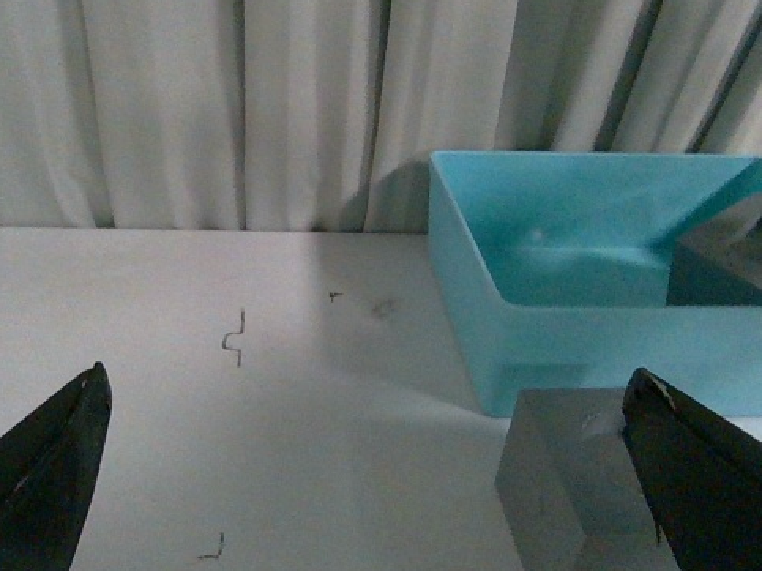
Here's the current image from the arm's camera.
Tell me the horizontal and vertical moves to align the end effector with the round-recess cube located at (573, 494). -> You'd go 11.7 cm to the right and 17.1 cm down.
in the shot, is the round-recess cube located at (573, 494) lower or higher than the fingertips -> The round-recess cube located at (573, 494) is lower in the shot.
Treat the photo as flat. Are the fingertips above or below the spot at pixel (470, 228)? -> In the photo, the fingertips are below the spot at pixel (470, 228).
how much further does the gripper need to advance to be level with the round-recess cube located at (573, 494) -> Looks like 11.1 cm.
